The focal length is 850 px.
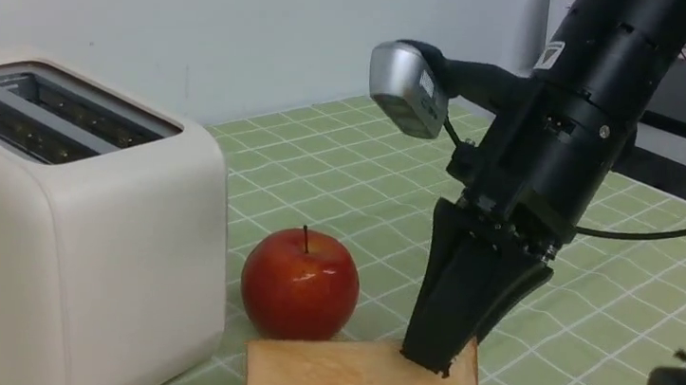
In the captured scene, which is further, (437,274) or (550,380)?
(550,380)

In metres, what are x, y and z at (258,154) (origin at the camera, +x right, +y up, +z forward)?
(-0.089, 0.041, 0.908)

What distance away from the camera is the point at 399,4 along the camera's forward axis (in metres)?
1.092

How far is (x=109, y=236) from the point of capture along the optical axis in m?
0.436

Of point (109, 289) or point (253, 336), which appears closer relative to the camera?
point (109, 289)

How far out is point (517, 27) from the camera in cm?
130.7

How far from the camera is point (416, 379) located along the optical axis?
0.415 m

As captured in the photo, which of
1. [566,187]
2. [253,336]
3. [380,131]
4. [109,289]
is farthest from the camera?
[380,131]

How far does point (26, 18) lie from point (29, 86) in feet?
0.761

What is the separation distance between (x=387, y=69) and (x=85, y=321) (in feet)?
0.658

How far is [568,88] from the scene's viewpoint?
38.7 cm

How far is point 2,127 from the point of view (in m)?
0.512

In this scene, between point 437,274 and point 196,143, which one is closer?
point 437,274

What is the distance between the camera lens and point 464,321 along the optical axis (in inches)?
15.53

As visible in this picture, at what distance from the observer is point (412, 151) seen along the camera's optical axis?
0.978 m

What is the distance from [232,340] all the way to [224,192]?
5.47 inches

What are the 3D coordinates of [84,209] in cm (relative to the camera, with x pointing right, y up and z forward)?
(-12.5, -0.8, 41.9)

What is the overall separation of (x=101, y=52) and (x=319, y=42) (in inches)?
11.28

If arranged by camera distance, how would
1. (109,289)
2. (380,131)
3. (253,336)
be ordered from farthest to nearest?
(380,131)
(253,336)
(109,289)

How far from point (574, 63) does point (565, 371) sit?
30.0cm

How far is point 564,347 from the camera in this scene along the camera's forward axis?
644 mm

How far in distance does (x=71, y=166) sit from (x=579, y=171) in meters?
0.243

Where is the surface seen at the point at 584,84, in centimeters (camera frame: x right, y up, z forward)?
(10.9, 4.9, 38.5)
